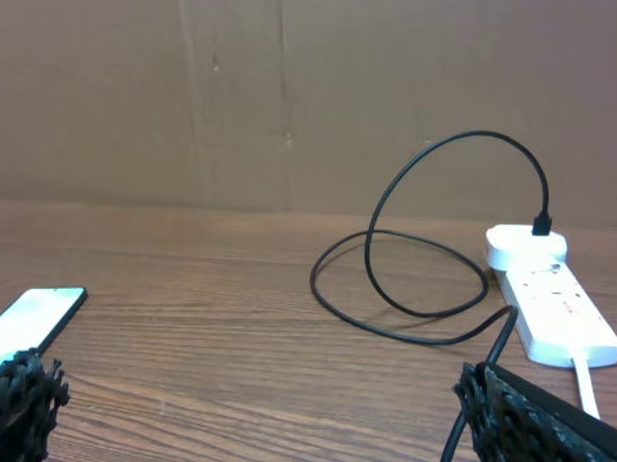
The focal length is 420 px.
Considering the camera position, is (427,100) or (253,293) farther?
(427,100)

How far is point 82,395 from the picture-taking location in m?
0.323

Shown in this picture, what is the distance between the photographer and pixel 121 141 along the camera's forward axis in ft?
2.208

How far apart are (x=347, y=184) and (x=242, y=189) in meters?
0.166

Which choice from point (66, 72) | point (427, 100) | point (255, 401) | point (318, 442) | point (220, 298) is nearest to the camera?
point (318, 442)

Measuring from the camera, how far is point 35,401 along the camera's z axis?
8.0 cm

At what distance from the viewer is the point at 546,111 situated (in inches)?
21.09

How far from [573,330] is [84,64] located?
722 mm

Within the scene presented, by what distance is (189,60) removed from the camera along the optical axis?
58.8cm

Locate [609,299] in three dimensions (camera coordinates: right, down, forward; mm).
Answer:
(290, 67, 432)

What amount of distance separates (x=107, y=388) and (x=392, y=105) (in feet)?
1.539

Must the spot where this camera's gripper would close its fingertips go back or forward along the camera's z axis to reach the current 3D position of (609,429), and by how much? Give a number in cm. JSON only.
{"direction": "back", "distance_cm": 2.5}

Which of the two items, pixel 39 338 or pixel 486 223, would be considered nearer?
pixel 39 338

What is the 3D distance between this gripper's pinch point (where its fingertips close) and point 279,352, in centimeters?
28.4

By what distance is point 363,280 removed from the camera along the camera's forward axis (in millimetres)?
470

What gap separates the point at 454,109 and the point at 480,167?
0.282 ft

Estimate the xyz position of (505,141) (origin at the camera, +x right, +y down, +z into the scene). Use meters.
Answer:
(0.251, -0.115, 0.560)

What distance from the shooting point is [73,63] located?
2.078 feet

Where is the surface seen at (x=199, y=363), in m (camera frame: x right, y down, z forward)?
(-0.095, 0.116, 0.356)

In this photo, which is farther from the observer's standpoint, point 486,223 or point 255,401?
point 486,223

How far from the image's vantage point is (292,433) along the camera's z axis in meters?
0.295

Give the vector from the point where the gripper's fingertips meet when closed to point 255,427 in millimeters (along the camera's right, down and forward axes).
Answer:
(-29, 108, 203)

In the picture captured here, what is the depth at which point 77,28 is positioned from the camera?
606 mm

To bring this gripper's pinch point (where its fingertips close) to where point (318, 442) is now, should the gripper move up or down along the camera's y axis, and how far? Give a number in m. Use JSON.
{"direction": "down", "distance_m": 0.111}

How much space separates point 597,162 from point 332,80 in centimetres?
34.6

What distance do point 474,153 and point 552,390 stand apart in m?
0.332

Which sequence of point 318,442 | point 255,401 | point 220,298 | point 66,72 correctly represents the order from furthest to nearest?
1. point 66,72
2. point 220,298
3. point 255,401
4. point 318,442
